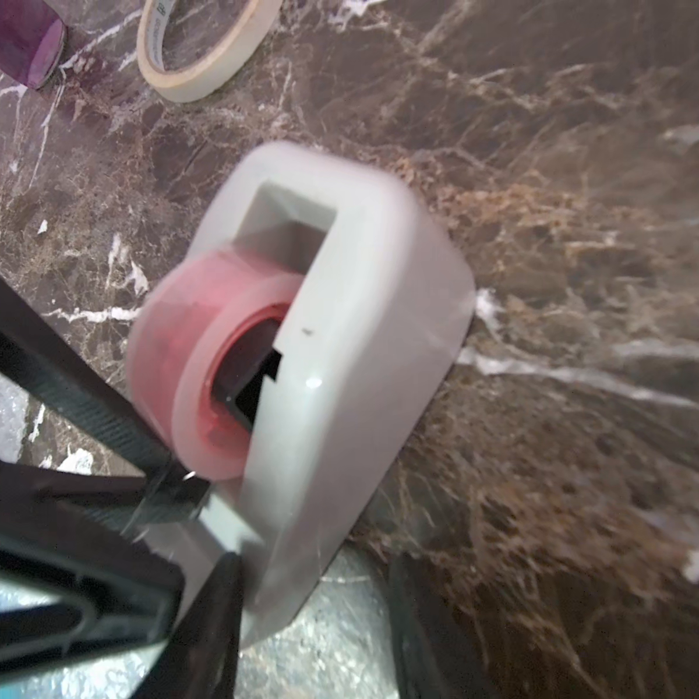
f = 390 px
Query: Numbering them 1 and 2 from the left in this photo, which gets number 1, the pale tape roll @ column 184, row 85 or the dark purple bottle @ column 13, row 30?
Result: the dark purple bottle
Query: Would it be a mistake to describe the dark purple bottle @ column 13, row 30 as being to the left of the pale tape roll @ column 184, row 85 in this photo?
Result: no
